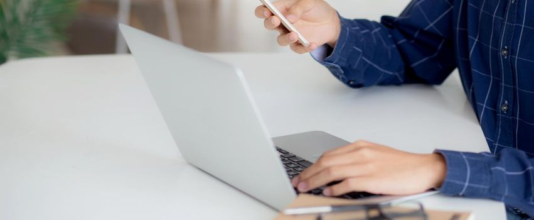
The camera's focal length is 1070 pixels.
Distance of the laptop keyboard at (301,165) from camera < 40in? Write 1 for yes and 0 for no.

0

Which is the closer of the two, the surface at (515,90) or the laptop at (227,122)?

laptop at (227,122)

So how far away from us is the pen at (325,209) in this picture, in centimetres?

110.4

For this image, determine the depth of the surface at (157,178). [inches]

50.9

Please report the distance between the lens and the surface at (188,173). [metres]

1.312

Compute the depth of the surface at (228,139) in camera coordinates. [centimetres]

119.0

